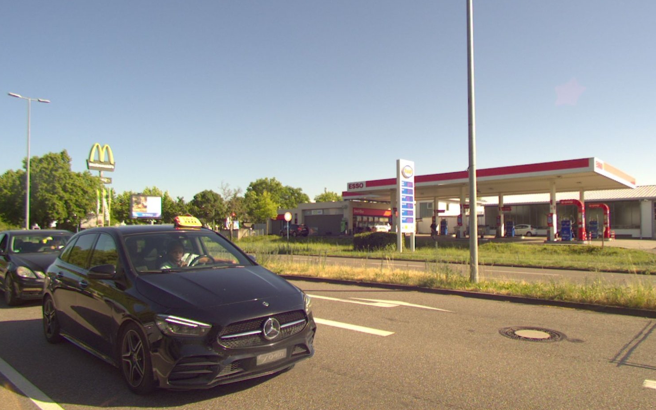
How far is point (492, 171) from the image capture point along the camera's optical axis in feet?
115

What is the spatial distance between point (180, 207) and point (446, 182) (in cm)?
4607

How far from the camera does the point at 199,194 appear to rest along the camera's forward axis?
7450 cm

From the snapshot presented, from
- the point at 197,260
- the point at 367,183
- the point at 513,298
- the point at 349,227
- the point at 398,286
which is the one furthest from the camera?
the point at 349,227

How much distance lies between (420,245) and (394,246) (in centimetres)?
450

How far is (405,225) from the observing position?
31179 millimetres

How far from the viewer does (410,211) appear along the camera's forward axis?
3177 centimetres

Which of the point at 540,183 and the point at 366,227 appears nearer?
the point at 540,183

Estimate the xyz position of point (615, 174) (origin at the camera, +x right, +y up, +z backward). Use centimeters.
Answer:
(2301, 237, -3442)

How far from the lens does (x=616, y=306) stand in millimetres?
7155

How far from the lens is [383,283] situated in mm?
10604

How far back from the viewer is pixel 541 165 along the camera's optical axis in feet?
106

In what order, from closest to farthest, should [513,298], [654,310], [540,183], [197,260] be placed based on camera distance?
1. [197,260]
2. [654,310]
3. [513,298]
4. [540,183]

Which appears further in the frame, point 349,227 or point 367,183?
point 349,227

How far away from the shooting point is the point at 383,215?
2359 inches

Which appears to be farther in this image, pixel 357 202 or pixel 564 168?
pixel 357 202

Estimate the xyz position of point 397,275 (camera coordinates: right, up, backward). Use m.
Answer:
(1.71, -1.70, -10.77)

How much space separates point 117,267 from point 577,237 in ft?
145

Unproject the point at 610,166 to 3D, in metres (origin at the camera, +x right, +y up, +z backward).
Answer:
(21.83, 2.89, -33.21)

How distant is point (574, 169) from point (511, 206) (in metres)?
27.0

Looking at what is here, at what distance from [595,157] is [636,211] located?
23358 mm

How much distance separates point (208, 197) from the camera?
240 ft

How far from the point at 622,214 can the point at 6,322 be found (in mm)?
55826
